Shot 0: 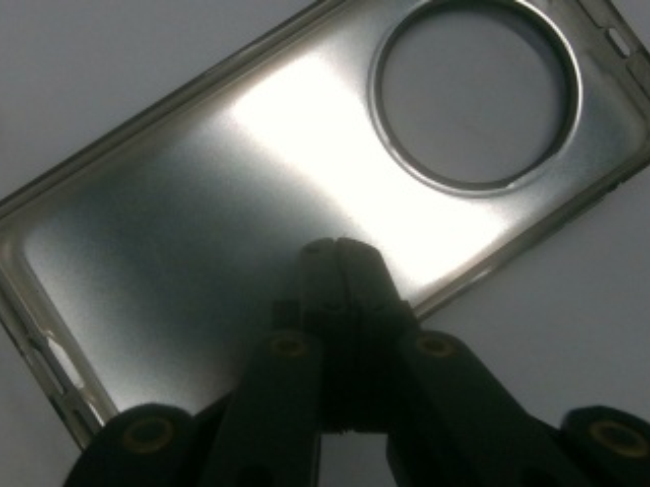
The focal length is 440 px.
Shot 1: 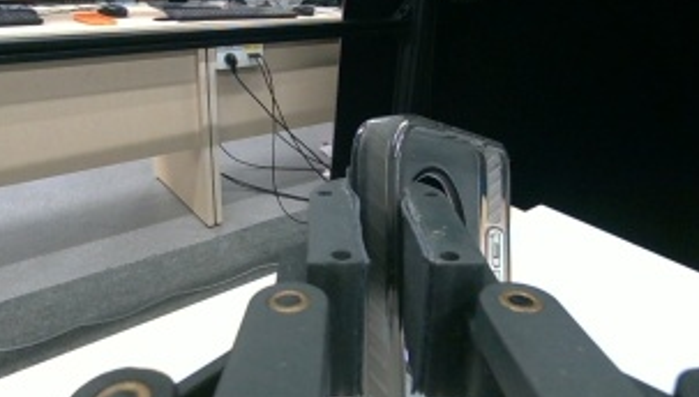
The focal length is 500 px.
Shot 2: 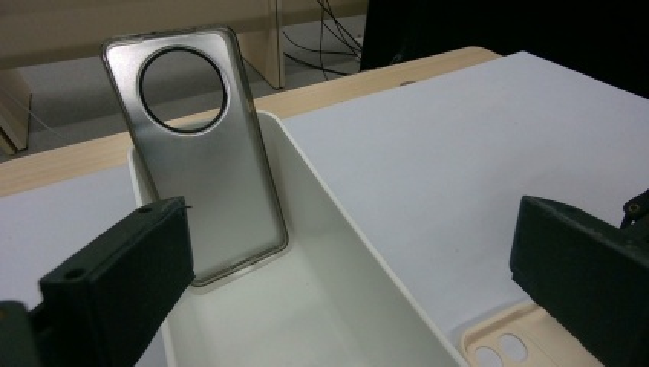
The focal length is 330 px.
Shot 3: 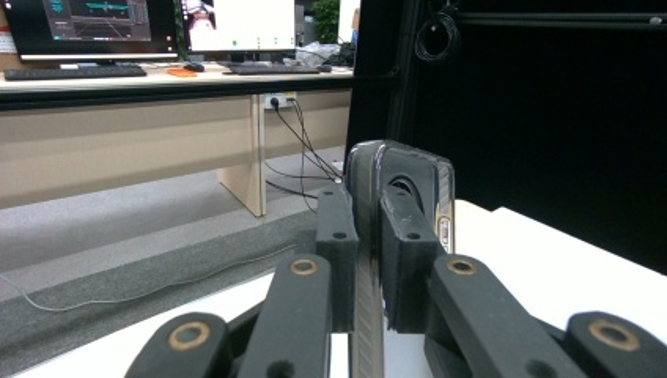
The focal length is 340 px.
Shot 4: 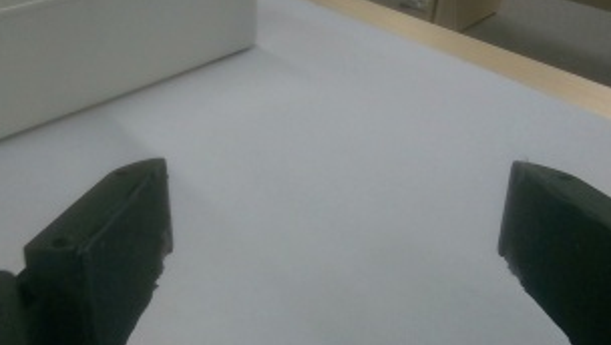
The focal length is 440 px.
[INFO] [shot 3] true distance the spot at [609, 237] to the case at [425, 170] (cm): 122.4
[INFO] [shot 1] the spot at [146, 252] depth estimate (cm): 172.0
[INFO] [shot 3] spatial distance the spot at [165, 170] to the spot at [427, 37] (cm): 122.7
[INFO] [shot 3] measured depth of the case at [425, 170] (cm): 13.5
